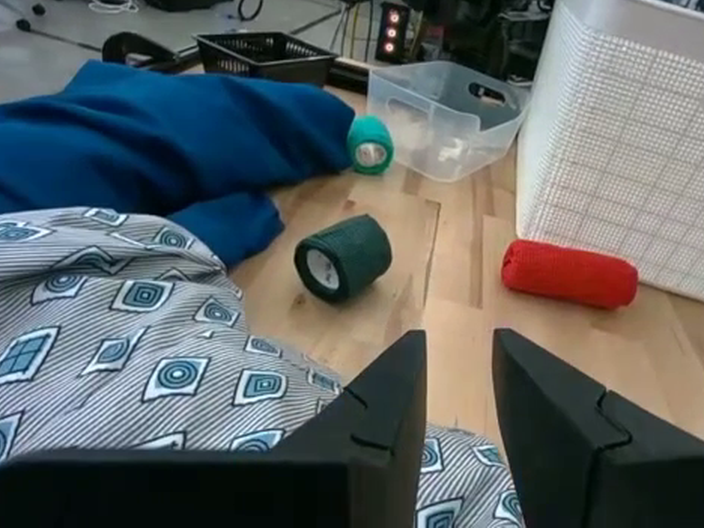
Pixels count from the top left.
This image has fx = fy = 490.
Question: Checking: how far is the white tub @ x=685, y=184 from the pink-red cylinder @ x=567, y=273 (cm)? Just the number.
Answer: 11.4

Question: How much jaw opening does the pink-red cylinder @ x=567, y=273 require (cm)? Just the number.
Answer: 4.2

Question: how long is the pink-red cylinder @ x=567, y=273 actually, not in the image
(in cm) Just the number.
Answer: 10.8

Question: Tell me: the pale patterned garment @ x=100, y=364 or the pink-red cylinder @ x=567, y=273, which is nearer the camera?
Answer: pale patterned garment

